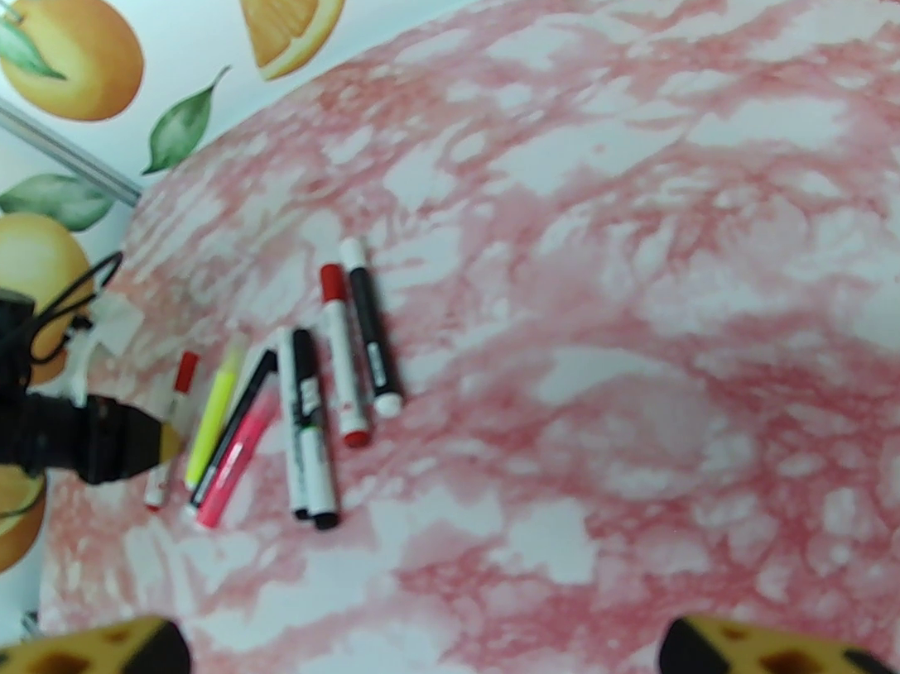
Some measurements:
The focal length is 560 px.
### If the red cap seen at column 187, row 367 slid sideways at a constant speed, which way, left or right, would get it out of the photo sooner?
left

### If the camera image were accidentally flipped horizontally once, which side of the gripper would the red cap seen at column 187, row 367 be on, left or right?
right

